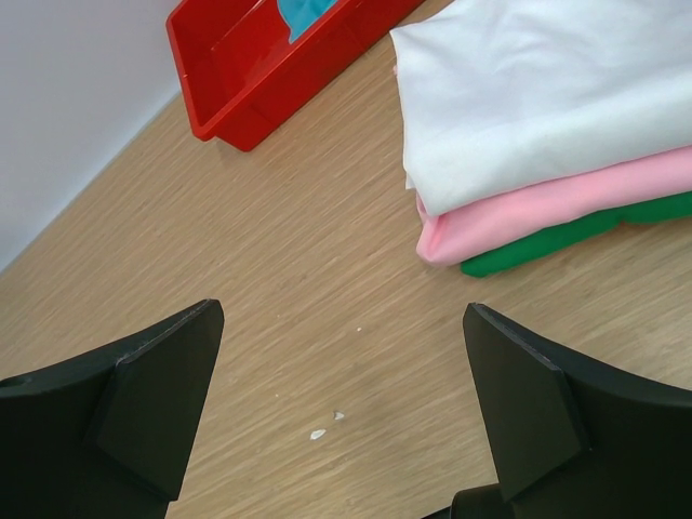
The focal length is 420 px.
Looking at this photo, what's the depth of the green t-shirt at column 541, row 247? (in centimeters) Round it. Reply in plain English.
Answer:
The green t-shirt at column 541, row 247 has a depth from the camera of 30 centimeters.
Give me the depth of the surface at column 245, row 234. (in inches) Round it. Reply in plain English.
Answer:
The surface at column 245, row 234 appears at a camera distance of 21 inches.
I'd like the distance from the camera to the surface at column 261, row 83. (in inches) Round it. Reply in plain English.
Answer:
The camera sees the surface at column 261, row 83 at a depth of 19 inches.
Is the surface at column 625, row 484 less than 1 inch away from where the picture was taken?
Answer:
No
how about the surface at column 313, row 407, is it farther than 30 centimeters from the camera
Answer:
Yes
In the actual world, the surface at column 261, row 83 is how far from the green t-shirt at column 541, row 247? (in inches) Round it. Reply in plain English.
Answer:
Measured in 3D, the distance from the surface at column 261, row 83 to the green t-shirt at column 541, row 247 is 14 inches.
